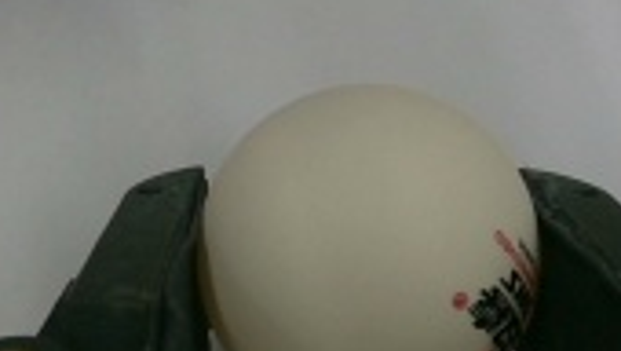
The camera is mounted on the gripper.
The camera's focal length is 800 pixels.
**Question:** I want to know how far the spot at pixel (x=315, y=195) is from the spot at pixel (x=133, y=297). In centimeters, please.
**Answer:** 1.8 cm.

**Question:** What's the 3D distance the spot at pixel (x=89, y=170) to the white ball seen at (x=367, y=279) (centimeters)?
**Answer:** 7.4 cm.

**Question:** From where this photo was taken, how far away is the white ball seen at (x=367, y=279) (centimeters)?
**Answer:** 6.7 cm.

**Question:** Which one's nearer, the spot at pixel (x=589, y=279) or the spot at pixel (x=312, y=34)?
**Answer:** The spot at pixel (x=589, y=279).

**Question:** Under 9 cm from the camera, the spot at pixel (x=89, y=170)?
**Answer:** No.

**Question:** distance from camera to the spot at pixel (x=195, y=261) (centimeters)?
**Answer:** 7.9 cm.

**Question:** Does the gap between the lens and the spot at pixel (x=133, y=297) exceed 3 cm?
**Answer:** Yes.

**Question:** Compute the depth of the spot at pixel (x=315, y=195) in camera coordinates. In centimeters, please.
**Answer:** 7.1 cm.

